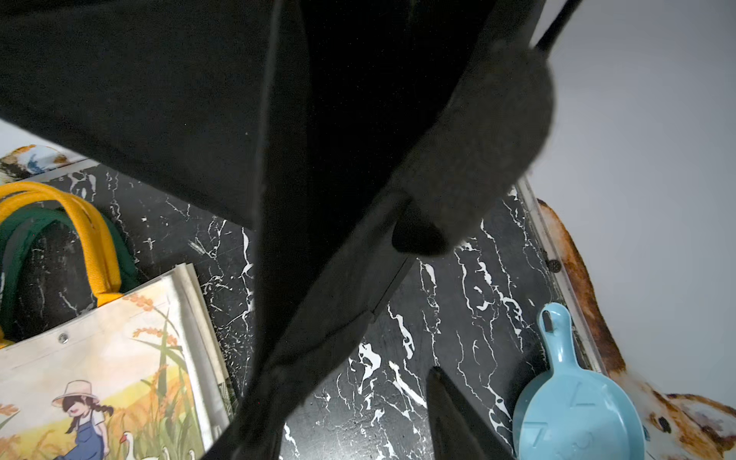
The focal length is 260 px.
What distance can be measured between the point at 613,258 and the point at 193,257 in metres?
0.538

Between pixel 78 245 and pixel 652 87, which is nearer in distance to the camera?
pixel 652 87

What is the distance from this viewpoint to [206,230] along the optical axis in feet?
1.188

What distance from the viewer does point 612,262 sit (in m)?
0.311

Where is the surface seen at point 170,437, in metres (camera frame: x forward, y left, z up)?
(0.294, 0.213, -0.218)

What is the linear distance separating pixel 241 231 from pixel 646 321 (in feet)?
1.660

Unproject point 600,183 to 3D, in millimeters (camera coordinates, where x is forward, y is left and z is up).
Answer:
(303, -286, 54)

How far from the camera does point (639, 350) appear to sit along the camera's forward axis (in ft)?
1.007

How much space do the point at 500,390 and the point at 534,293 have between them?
125 mm

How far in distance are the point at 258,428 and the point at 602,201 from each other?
40.6 centimetres

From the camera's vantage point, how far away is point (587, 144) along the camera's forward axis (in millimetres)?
307

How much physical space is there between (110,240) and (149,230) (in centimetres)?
4.3

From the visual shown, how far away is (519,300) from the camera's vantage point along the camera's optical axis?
342mm

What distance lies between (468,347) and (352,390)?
0.514ft

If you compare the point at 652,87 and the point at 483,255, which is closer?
the point at 652,87

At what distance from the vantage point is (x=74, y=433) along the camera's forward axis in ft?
0.968

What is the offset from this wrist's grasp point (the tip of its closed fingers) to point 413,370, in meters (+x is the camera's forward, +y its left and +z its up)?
(0.234, -0.071, -0.113)

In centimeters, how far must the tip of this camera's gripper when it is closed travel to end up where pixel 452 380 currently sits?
28.9

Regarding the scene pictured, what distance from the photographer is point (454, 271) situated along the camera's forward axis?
0.349 meters

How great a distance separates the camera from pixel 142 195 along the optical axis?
0.372 metres

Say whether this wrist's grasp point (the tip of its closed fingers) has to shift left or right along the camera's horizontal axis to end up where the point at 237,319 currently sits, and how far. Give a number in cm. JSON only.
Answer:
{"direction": "left", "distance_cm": 15.9}

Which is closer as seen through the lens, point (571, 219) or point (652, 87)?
point (652, 87)

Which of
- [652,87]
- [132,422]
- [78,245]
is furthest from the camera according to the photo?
[78,245]

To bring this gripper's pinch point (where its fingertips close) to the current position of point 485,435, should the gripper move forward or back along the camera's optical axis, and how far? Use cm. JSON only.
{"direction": "back", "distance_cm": 2.9}

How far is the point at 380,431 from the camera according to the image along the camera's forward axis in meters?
0.318

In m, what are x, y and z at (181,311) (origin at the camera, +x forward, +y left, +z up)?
(0.311, 0.212, -0.088)

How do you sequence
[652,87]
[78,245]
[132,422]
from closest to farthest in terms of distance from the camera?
[652,87] < [132,422] < [78,245]
